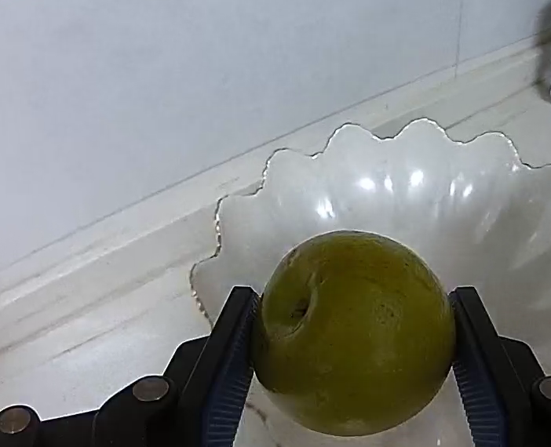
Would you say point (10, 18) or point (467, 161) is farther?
point (467, 161)

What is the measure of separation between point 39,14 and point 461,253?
0.338 meters

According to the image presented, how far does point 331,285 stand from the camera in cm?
9.6

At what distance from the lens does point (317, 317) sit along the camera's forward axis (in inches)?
3.68

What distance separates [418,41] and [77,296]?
1.218ft

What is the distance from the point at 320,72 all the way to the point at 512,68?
0.259m

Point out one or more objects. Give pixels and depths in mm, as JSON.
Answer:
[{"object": "large green fruit", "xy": [354, 332], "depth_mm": 91}, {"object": "empty white scalloped bowl", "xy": [530, 207], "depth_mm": 333}]

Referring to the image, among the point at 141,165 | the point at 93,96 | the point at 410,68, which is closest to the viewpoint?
the point at 93,96

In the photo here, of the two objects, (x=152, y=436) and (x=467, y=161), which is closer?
(x=152, y=436)

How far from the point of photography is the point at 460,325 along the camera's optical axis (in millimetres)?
98

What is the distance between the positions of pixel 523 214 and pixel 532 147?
144mm

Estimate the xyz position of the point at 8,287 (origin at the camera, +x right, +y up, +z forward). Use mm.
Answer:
(-214, -55, 341)

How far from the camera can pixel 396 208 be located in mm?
380

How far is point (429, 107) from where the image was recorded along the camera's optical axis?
446 millimetres

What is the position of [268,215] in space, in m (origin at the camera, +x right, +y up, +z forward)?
(-0.006, 0.006, 0.355)

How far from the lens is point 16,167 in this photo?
29.5 centimetres

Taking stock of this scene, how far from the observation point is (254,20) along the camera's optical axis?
1.045 feet

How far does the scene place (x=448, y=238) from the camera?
362 millimetres
